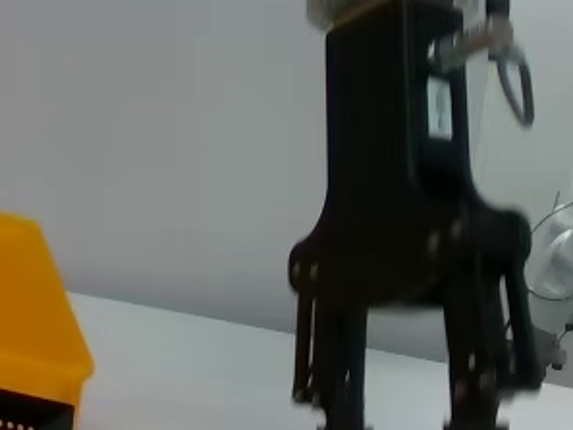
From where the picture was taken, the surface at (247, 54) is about 0.848 m away.
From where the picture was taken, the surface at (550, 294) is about 1.968 m away.
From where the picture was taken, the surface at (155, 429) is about 0.619 m away.
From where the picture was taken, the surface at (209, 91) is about 0.856 m away.
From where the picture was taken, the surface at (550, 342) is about 2.016 m away.
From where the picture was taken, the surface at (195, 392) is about 0.681 m away.
